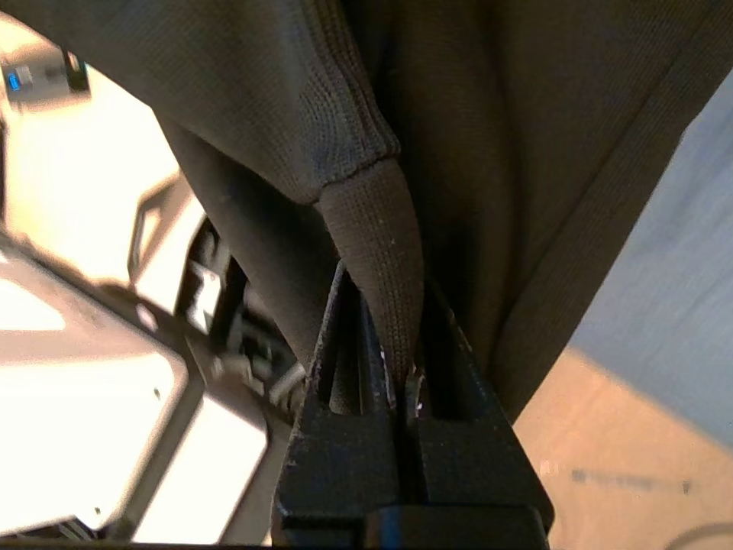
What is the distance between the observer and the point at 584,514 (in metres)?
0.88

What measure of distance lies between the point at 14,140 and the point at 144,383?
4.166ft

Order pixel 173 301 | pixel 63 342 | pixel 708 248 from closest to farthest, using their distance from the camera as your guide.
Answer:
pixel 708 248 < pixel 63 342 < pixel 173 301

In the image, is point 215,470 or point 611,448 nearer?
point 215,470

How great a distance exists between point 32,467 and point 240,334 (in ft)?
1.66

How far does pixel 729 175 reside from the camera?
0.623ft

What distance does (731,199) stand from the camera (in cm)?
19.3

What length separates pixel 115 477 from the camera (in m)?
0.33

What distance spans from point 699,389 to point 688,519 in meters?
0.76

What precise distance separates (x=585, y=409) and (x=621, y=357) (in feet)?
2.22

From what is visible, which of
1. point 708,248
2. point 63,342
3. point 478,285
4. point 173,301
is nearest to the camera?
point 478,285

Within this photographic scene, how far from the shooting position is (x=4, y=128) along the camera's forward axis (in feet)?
4.07

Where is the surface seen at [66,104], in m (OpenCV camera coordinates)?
(-0.720, -0.410, 1.133)

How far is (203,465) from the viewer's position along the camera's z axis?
311 mm

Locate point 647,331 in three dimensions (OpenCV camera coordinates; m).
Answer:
(0.136, 0.028, 0.245)

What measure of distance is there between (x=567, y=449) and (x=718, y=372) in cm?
72.6

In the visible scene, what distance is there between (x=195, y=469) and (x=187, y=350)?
3.37 inches

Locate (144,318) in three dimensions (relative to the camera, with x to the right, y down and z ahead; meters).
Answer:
(-0.171, 0.033, 0.367)

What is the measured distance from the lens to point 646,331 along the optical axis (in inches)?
9.66

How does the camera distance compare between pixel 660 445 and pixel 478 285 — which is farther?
pixel 660 445

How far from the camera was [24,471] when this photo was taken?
285 millimetres

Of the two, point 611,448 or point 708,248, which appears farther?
point 611,448

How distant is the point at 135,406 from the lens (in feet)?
1.05
